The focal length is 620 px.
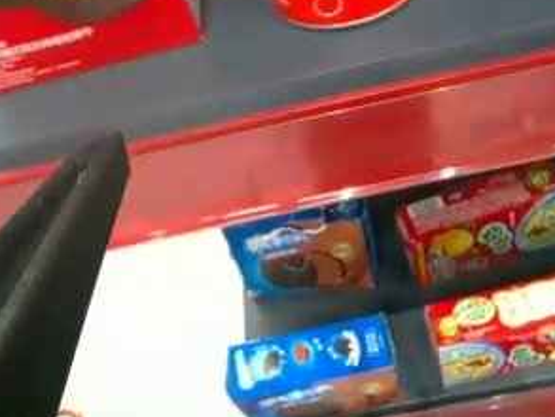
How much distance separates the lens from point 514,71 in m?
0.211

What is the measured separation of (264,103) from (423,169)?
0.214 ft

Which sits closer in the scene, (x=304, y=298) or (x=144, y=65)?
(x=144, y=65)

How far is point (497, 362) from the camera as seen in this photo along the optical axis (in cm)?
51.8

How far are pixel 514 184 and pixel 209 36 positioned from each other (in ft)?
1.250

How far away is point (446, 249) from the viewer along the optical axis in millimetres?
563

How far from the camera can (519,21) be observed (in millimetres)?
216

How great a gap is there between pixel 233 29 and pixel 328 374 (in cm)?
31.9

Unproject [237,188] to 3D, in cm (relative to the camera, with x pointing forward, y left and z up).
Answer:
(24.1, 1.5, 0.8)

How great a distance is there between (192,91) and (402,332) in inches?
15.89

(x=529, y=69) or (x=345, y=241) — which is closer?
(x=529, y=69)

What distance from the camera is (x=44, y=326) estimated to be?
0.306ft

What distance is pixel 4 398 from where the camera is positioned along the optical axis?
0.082 metres

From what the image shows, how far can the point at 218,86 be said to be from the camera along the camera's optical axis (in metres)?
0.236

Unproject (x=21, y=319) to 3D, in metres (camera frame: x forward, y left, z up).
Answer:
(0.086, 0.035, -0.015)

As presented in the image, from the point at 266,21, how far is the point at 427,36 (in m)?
0.067

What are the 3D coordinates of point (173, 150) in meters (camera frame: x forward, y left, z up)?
(0.233, 0.038, 0.022)

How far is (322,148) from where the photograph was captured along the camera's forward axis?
0.230 metres

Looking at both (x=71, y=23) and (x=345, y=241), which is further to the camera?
(x=345, y=241)

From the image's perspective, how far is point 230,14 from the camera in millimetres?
258

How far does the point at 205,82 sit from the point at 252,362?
0.322m
